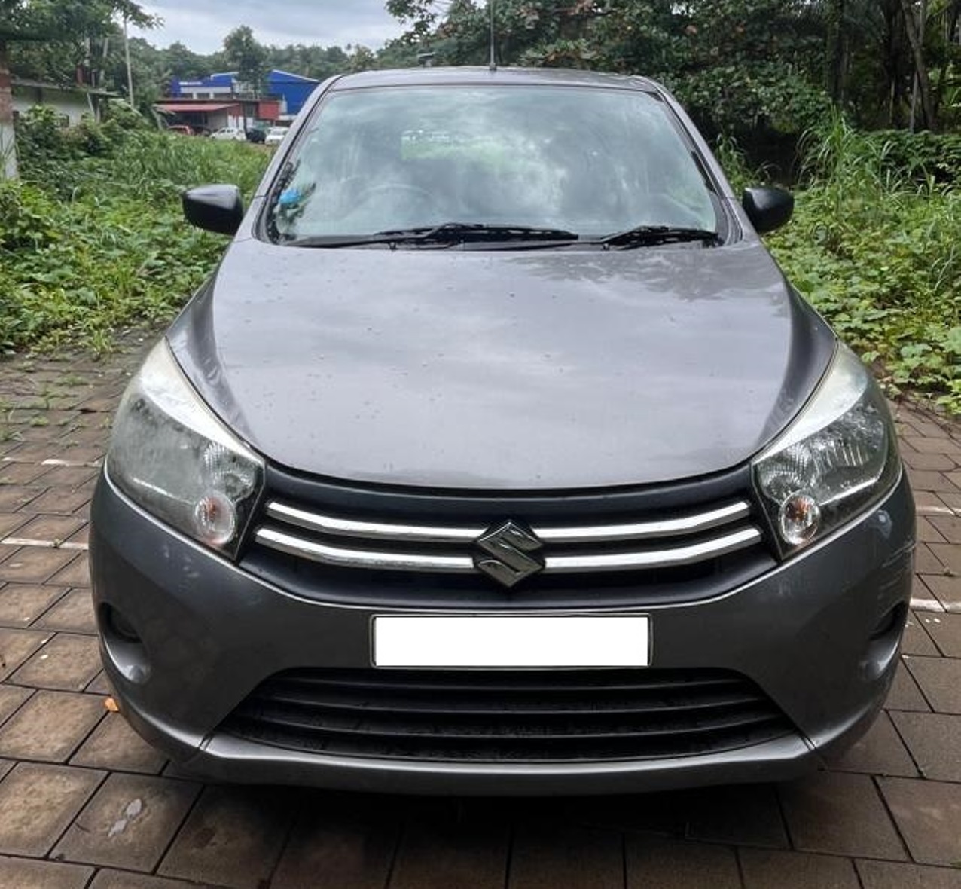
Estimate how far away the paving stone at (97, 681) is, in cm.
237.5
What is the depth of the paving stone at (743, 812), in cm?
192.3
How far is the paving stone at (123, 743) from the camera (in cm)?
212.9
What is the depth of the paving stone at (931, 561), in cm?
301.8
